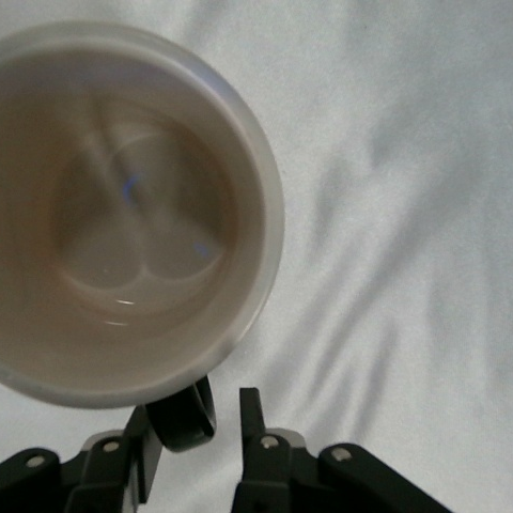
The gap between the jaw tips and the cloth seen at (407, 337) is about 10.8cm.
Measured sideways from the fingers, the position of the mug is 5.0cm left.
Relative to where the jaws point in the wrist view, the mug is 8.2cm up.
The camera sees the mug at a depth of 18.0cm.
